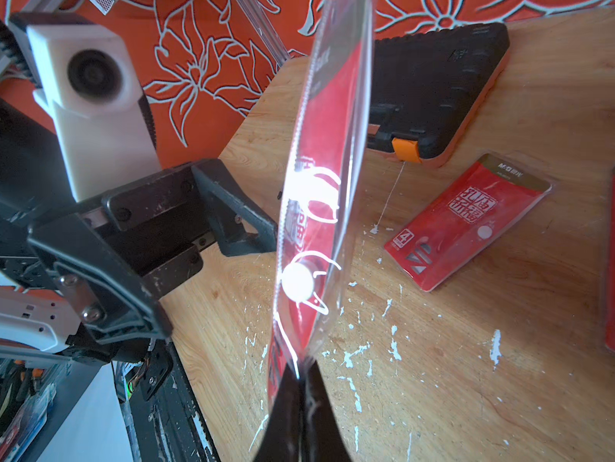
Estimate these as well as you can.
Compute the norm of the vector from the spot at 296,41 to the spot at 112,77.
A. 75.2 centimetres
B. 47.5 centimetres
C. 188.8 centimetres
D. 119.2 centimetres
A.
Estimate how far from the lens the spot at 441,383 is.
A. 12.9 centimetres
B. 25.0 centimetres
B.
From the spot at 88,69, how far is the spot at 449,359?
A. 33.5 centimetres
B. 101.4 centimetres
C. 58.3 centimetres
A.
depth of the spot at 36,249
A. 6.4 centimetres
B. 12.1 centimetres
B.
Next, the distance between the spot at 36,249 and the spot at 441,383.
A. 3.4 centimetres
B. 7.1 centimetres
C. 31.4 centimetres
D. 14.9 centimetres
C.
